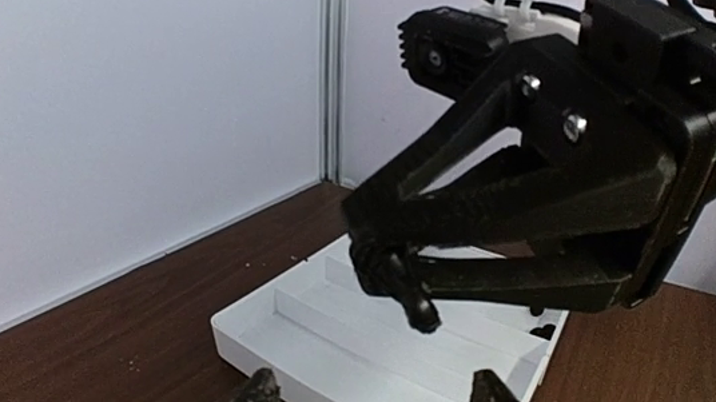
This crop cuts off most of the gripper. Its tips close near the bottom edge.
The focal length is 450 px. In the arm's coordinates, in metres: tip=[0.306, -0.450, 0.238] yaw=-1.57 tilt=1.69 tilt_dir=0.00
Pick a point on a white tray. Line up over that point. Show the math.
White tray: at (384, 385)
Where the gripper would land: below the image
Gap right in the image ≈ 0.013 m
Gap up in the image ≈ 0.207 m
Image right, in the arm's axes = (cos(yaw), sin(yaw)) = (cos(-1.57), sin(-1.57)) = (0.001, -1.000)
Image up, in the arm's axes = (-sin(yaw), cos(yaw)) = (1.000, 0.001)
Move = gap right · image right + gap up · image up = 0.013 · (0.001, -1.000) + 0.207 · (1.000, 0.001) = (0.207, -0.013) m
New position = tip + move = (0.306, -0.450) + (0.207, -0.013) = (0.513, -0.463) m
Distance to move = √(0.207² + (-0.013)²) = 0.207 m
Lined up to begin with (within 0.02 m)? 0.207 ≥ 0.02, so no
